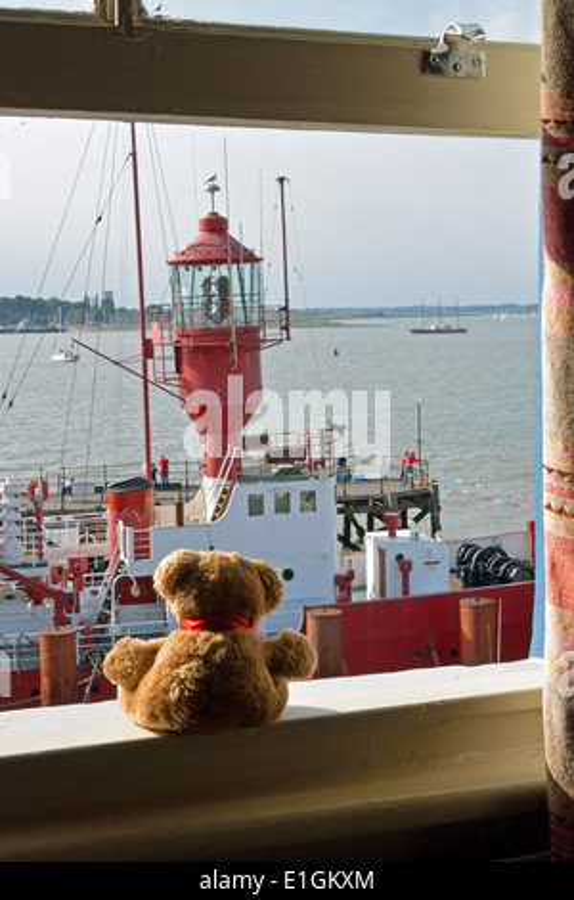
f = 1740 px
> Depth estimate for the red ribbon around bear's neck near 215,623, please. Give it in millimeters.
1960 millimeters.
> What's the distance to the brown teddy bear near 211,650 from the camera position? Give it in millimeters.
1940 millimeters.
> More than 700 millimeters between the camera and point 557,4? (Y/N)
Y.
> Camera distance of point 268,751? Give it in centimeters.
194.8 centimeters.
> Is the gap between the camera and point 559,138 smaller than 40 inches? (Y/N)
N.
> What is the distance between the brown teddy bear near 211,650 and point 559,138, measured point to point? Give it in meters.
0.670 meters.
